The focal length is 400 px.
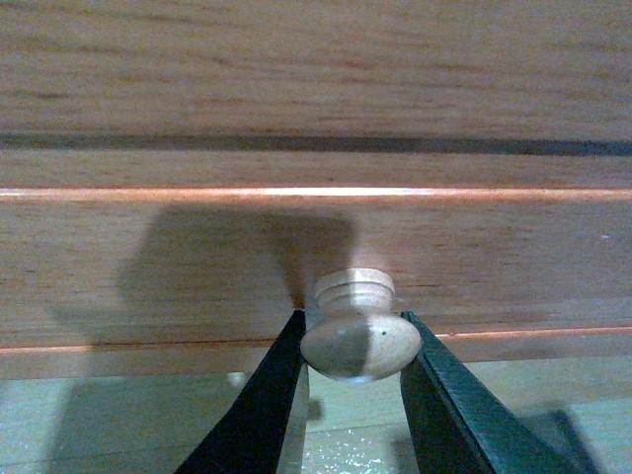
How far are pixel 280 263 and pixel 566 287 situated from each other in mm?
70

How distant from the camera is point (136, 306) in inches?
3.61

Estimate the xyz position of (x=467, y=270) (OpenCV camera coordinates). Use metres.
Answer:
(0.032, 0.006, 0.084)

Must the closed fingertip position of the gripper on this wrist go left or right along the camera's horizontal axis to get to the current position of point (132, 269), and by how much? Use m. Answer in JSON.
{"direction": "left", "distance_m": 0.044}

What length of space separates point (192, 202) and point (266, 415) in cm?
3.6

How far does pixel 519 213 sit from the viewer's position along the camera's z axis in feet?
0.22

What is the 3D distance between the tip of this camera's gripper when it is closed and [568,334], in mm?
86

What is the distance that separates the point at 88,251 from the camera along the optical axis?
0.227 ft

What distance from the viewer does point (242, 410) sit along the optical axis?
66mm

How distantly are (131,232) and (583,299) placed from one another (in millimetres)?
110

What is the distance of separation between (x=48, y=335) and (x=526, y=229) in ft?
0.40

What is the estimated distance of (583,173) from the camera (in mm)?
62

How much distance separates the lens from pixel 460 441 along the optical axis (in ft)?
0.21

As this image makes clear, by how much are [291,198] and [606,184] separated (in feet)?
0.17

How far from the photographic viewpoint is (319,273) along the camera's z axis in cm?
8.0

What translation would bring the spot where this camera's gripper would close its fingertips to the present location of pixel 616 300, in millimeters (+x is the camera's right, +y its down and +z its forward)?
(73, -6, 4)

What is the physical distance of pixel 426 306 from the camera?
3.87 inches

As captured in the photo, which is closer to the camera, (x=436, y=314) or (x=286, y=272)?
(x=286, y=272)

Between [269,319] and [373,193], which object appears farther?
[269,319]

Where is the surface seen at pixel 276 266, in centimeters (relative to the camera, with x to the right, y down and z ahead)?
(-0.8, 0.5, 7.8)

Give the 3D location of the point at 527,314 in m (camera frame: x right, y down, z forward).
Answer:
(0.062, 0.021, 0.114)

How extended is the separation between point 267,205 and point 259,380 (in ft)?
0.10

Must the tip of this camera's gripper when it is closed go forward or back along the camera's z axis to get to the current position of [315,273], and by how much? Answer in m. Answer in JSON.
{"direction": "back", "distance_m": 0.021}

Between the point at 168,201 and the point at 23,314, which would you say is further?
the point at 23,314

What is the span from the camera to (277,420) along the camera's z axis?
0.06 metres
